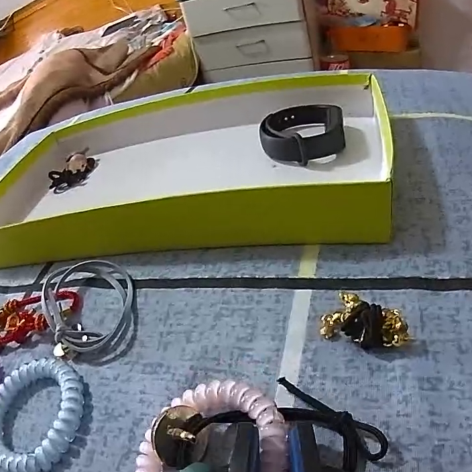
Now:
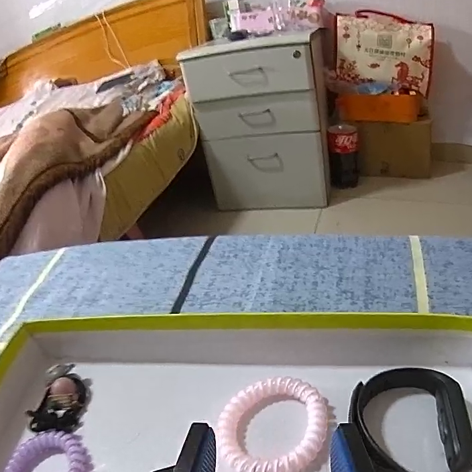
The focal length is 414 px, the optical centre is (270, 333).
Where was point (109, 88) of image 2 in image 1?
[115, 31]
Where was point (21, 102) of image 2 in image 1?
[30, 53]
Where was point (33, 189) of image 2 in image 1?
[50, 104]
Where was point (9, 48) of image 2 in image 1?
[15, 5]
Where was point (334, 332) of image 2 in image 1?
[264, 93]
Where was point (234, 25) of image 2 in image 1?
out of view
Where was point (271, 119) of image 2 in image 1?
[265, 49]
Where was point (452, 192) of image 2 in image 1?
hidden
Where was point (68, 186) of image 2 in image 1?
[80, 104]
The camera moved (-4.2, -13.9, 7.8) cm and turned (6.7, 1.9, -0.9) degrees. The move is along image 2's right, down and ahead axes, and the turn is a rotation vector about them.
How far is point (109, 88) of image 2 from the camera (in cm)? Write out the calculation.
Same point in image 1: (115, 31)
Lens distortion: too large to triangulate
Depth by eye ~ 122.6 cm
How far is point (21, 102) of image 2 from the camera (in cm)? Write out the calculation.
Same point in image 1: (30, 53)
Lens distortion: too large to triangulate
Depth by eye ~ 137.2 cm
